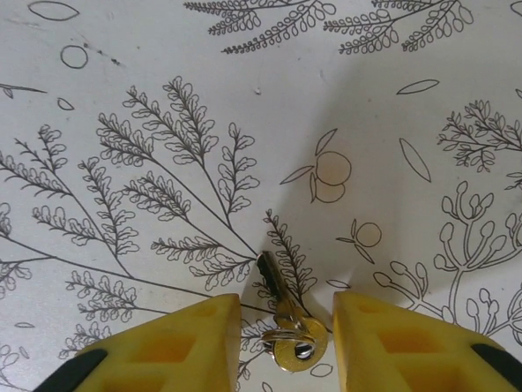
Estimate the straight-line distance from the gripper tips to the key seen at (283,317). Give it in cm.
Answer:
0.2
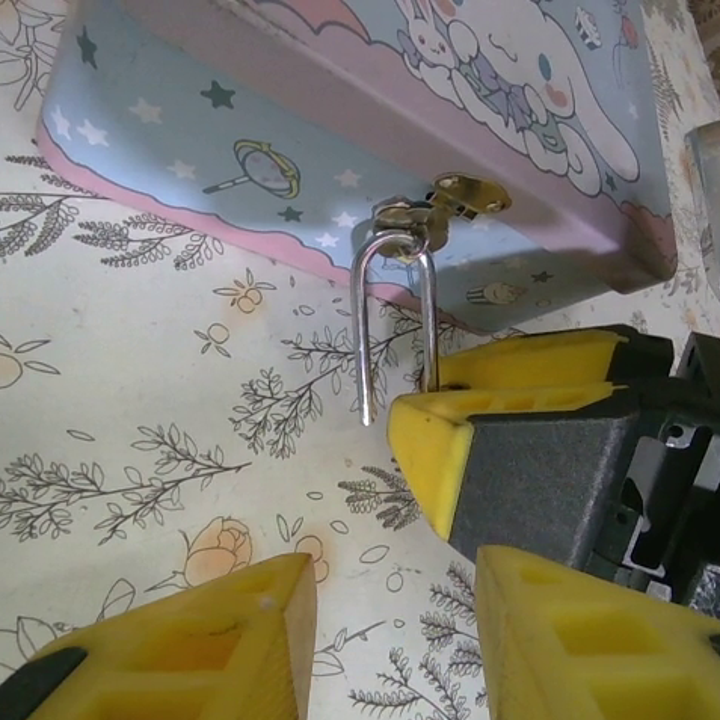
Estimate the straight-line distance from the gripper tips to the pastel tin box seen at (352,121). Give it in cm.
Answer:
8.6
